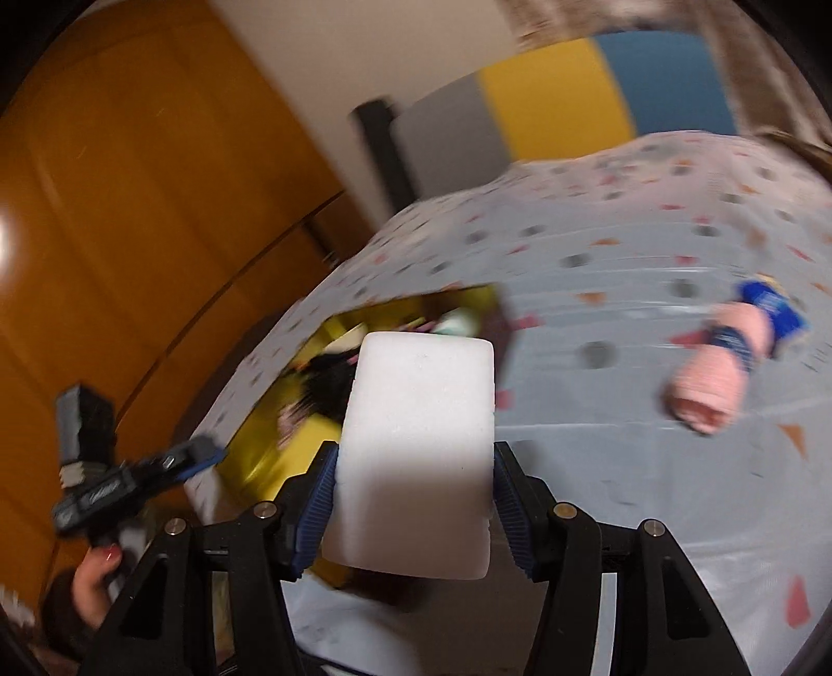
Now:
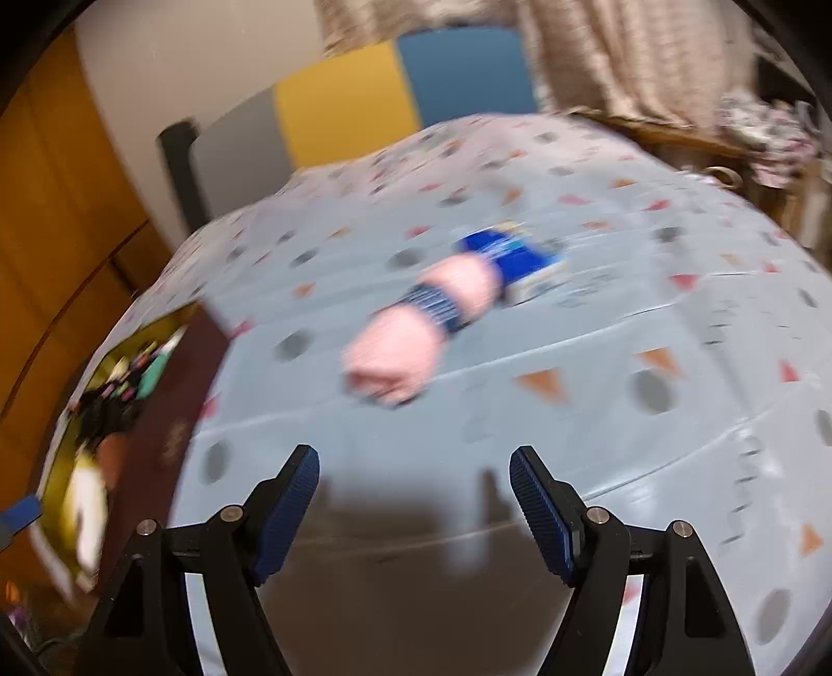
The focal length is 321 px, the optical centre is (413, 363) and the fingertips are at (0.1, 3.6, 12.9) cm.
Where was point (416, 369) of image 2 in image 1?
[733, 408]
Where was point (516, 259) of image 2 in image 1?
[784, 318]
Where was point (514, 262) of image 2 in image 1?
[783, 321]
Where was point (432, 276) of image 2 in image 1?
[734, 323]
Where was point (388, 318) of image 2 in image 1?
[712, 356]
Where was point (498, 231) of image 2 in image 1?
[763, 282]
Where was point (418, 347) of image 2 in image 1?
[733, 388]
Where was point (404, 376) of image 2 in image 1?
[724, 412]
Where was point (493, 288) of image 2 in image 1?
[769, 342]
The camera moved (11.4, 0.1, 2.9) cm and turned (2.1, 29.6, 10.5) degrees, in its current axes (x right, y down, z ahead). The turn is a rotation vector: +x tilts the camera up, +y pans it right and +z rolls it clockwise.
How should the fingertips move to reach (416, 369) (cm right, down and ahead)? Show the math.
In image 1: (733, 408)
Lens distortion: too large to triangulate
Estimated depth ≈ 17.3 cm
Right of the camera = (x - centre x) · depth / focal length = (416 - 413) · 17.3 / 321 = 0.2 cm
Down from the camera = (y - centre y) · depth / focal length = (369 - 363) · 17.3 / 321 = 0.3 cm
From the fingertips = (right, down, depth) - fingertips = (0.2, 0.3, 17.3) - (0.1, 3.6, 12.9) = (0.1, -3.3, 4.4) cm
Between the fingers? no
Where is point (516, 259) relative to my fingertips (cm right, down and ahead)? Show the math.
In image 1: (784, 318)
Lens distortion: too large to triangulate
Estimated depth ≈ 21.8 cm
Right of the camera ≈ 7.5 cm
Down from the camera ≈ -7.6 cm
From the fingertips = (right, down, depth) - fingertips = (7.5, -7.6, 21.8) - (0.1, 3.6, 12.9) = (7.4, -11.2, 8.9) cm
Between the fingers? no
